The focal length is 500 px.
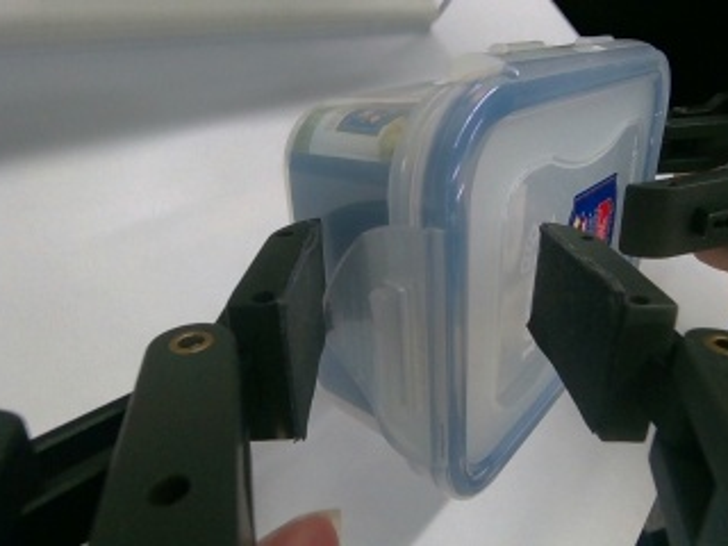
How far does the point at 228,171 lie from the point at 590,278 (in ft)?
0.522

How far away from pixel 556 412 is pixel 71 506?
212 mm

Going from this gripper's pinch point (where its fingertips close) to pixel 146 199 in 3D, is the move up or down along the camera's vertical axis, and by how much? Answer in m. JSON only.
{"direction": "up", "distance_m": 0.028}

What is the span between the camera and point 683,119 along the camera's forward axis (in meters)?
0.191

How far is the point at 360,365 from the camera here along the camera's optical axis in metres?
0.121

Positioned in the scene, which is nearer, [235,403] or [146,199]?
[235,403]

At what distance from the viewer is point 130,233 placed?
174mm

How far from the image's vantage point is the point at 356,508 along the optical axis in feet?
0.544

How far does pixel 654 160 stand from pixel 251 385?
6.39 inches

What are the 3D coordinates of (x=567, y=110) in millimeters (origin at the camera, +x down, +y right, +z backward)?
(-39, 49, -116)

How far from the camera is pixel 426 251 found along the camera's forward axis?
0.303 ft

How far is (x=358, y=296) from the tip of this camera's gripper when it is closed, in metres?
0.019

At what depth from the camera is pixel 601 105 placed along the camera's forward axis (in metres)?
0.132

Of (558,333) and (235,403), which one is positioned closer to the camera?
(235,403)

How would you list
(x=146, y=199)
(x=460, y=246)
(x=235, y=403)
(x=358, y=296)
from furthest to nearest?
(x=146, y=199), (x=358, y=296), (x=460, y=246), (x=235, y=403)

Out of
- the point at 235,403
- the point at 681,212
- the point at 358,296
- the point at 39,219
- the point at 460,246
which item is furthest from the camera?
the point at 39,219

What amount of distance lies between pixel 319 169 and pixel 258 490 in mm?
102

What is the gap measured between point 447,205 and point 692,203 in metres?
0.093

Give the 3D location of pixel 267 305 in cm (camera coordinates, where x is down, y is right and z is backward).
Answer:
(0.5, -1.5, -7.8)

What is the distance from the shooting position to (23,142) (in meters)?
0.170

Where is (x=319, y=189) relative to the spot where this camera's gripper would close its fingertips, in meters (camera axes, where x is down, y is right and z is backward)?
(-0.022, -0.028, -0.007)

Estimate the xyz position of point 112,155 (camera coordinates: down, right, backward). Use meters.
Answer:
(-0.042, -0.090, -0.183)

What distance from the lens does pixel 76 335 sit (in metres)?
0.151

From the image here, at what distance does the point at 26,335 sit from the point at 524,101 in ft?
0.479

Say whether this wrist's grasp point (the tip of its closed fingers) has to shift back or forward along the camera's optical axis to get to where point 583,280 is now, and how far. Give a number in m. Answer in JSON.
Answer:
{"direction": "back", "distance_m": 0.026}

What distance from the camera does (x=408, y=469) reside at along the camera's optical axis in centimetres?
18.1

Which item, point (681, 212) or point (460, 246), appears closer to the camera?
point (460, 246)
